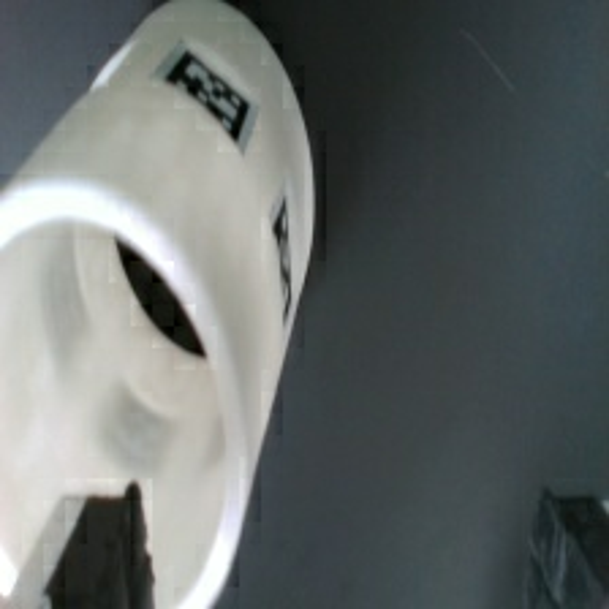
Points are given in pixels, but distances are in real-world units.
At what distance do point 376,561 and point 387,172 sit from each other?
4.44 inches

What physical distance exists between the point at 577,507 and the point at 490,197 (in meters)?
0.11

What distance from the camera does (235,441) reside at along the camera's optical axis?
8.5 cm

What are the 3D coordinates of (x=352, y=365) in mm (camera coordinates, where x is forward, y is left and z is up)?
(195, -20, -17)

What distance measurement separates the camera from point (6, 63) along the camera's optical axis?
0.549ft

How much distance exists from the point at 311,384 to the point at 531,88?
11.4cm

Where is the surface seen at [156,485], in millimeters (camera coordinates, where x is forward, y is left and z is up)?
(125, 44, -30)

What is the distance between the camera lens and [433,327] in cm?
19.1

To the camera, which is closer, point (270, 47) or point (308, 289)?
point (270, 47)

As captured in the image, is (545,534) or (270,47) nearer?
(545,534)

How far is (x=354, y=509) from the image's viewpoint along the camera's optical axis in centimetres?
21.2

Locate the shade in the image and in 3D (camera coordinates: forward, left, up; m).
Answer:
(164, 300), at (0.168, 0.056, 0.000)

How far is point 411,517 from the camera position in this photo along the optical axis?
0.21 metres

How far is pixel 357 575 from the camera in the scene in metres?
0.22

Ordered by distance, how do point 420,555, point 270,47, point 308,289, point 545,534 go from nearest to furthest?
point 545,534
point 270,47
point 308,289
point 420,555

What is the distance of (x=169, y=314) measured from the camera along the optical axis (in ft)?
0.56

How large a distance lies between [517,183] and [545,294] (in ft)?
0.11

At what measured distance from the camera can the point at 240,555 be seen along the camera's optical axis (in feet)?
0.71
